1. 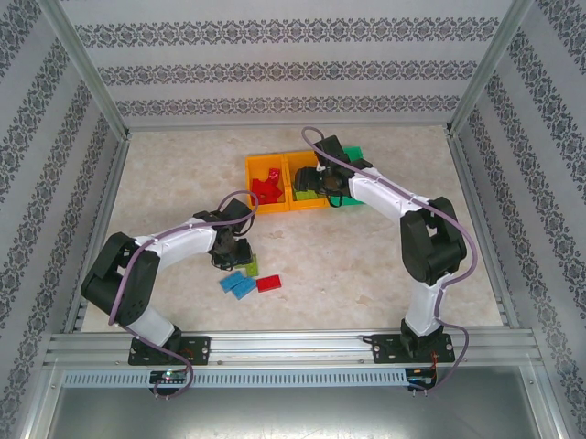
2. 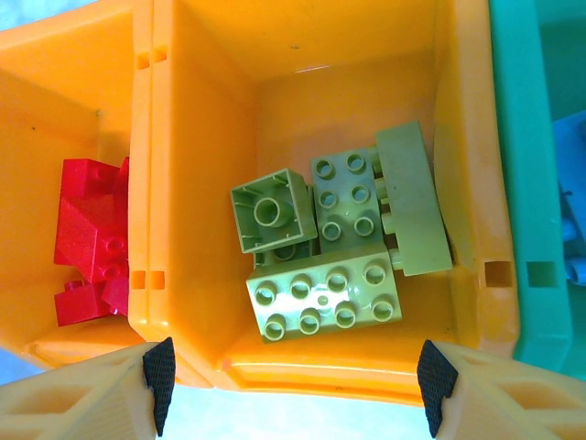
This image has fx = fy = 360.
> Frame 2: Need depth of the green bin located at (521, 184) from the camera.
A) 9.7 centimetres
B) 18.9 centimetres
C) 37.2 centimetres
A) 9.7 centimetres
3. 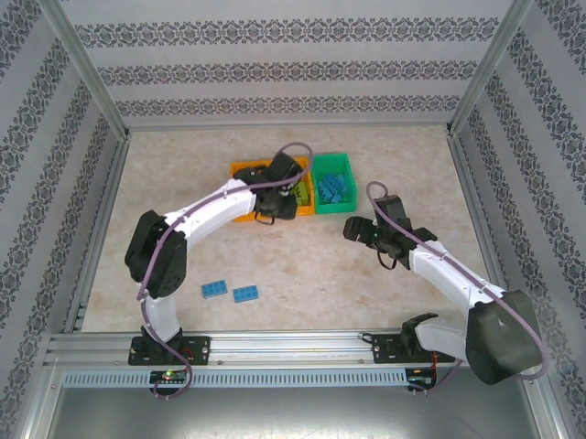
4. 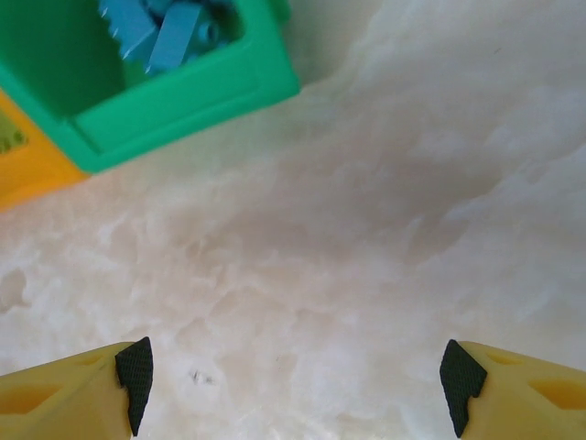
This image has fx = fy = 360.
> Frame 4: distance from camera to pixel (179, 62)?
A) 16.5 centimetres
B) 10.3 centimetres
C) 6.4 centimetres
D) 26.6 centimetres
A) 16.5 centimetres
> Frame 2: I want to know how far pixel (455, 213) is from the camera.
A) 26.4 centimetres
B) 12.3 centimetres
B) 12.3 centimetres
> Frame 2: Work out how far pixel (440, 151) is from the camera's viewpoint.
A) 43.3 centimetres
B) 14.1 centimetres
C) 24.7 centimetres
B) 14.1 centimetres
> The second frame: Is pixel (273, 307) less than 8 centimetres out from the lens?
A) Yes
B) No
B) No
